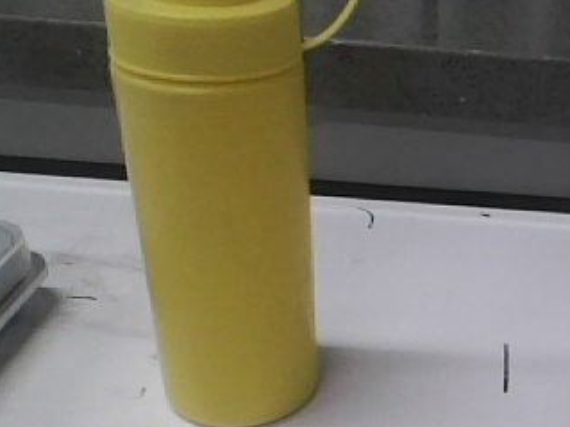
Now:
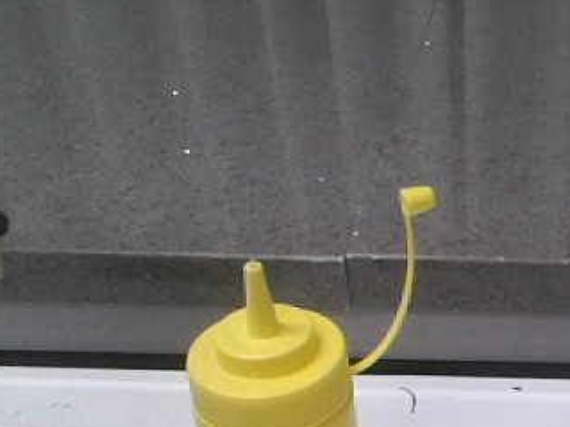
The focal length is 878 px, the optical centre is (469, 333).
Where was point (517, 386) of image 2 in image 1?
[485, 213]
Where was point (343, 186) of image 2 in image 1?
out of view
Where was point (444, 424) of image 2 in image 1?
[404, 238]
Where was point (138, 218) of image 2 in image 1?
out of view
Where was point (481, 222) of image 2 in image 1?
[455, 27]
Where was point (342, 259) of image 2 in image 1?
hidden
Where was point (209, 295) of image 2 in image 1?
hidden
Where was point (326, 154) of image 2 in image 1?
out of view
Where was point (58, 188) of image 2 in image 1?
out of view
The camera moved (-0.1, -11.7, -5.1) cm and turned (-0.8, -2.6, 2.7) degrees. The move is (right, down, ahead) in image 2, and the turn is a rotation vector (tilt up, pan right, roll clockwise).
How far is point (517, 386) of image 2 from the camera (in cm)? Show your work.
Same point in image 1: (485, 213)
Lens distortion: small
Without the rotation = (485, 213) rotated by (0.8, 2.6, -2.7) degrees = (519, 199)
Parallax in y = 199 − 386 = -187 px
Pixels from centre = 199 − 333 = -134 px
Depth = (focal length × move down − pixels from centre × move ahead) / parallax = (878 × (-11.7) − (-134) × (-5.1)) / (-187) = (-10272.6 − 683.4) / (-187) = -10956 / (-187) = 58.6 cm
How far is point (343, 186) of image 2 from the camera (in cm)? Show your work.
Same point in image 1: out of view, so can't triangulate
Depth by eye ≈ 61.4 cm
